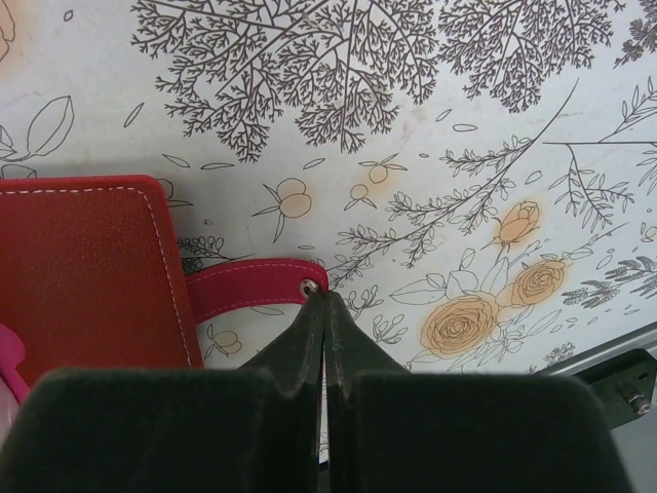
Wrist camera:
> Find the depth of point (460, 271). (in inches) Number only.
6.8
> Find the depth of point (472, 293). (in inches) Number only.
7.1
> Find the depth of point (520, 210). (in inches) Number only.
6.3
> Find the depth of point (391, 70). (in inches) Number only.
4.8
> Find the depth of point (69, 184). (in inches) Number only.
4.3
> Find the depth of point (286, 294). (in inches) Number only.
6.0
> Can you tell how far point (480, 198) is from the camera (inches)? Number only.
6.1
